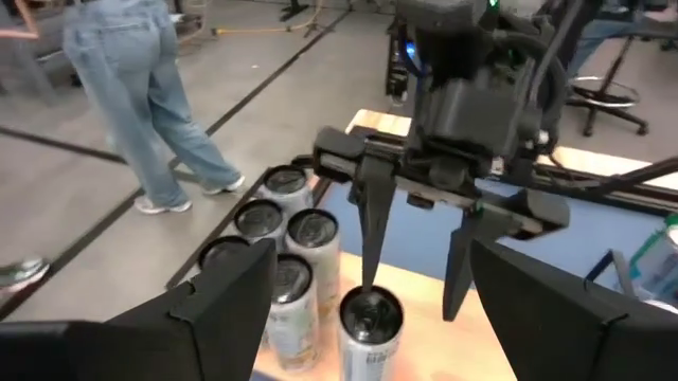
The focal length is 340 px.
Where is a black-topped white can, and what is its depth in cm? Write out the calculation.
Position in the image: (371, 310)
Edges: (339, 333), (400, 333)
Size in pixels = 400 - 339 = 61 px
Real size ≈ 5.2 cm
Distance from the camera = focal length · real size / size in pixels = 340 · 5.2 / 61 = 29.0 cm
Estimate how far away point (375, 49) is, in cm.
389.7
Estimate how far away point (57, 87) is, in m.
3.061
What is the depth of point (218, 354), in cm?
6.8
